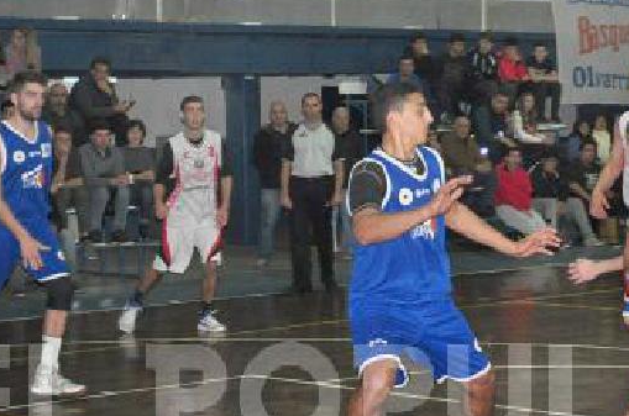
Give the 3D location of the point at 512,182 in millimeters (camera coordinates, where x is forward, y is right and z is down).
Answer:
(23994, 2894, -380)

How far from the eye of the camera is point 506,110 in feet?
82.6

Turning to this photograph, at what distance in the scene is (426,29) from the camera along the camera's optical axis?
26984mm

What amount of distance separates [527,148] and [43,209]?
1350 cm

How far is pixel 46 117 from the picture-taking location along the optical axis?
2035 cm

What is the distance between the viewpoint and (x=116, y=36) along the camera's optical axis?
23737 mm

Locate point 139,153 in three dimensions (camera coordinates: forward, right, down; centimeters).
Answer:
(2197, -233, -72)

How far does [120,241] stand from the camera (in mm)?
20932

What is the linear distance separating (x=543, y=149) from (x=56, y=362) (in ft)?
44.5

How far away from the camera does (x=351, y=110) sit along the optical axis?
1055 inches

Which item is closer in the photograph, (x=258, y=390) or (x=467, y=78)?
(x=258, y=390)

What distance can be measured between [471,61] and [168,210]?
958cm

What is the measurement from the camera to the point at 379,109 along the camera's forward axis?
887cm

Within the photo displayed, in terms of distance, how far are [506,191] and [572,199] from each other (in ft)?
4.65

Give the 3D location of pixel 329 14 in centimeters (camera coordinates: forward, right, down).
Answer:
(2610, 24, -308)

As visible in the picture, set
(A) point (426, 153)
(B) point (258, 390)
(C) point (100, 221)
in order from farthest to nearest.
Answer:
(C) point (100, 221) → (B) point (258, 390) → (A) point (426, 153)

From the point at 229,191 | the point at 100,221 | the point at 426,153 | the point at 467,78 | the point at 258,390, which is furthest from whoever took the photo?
the point at 467,78

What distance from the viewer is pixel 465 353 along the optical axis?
8.95m

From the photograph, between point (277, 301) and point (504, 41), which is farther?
point (504, 41)

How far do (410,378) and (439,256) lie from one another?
4.51 m

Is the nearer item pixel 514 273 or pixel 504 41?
pixel 514 273

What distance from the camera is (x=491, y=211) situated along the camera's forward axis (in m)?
24.3

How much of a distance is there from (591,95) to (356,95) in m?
4.50
